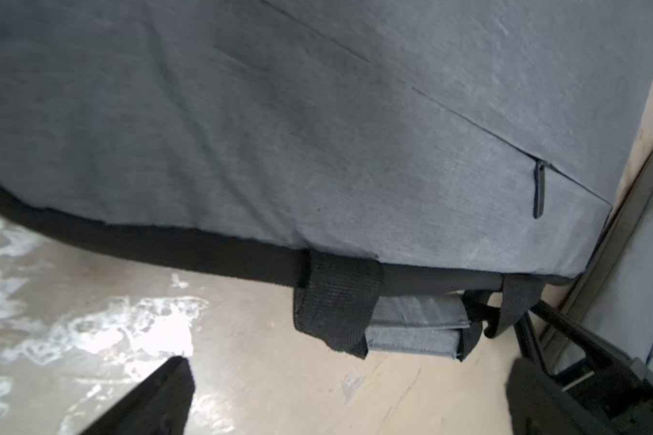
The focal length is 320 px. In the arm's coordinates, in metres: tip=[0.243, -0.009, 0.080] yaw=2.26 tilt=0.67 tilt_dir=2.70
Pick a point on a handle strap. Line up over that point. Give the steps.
Handle strap: at (335, 308)
Where the gripper would land: (303, 319)
Error right in the picture ~ 0.013 m
Error up in the picture ~ 0.002 m
Picture right, in the arm's axes = (cos(yaw), sin(yaw)) = (cos(2.26), sin(2.26)) = (-0.636, 0.772)
Picture up, in the arm's axes = (-sin(yaw), cos(yaw)) = (-0.772, -0.636)
Move = error right * picture right + error up * picture up = 0.013 * (-0.636, 0.772) + 0.002 * (-0.772, -0.636) = (-0.010, 0.009) m
New position = tip + move = (0.243, -0.009) + (-0.010, 0.009) = (0.233, 0.000) m
Length of the move = sqrt((-0.010)**2 + 0.009**2) = 0.013 m
Lined up before moving (within 0.02 m)? 0.013 < 0.02, so yes
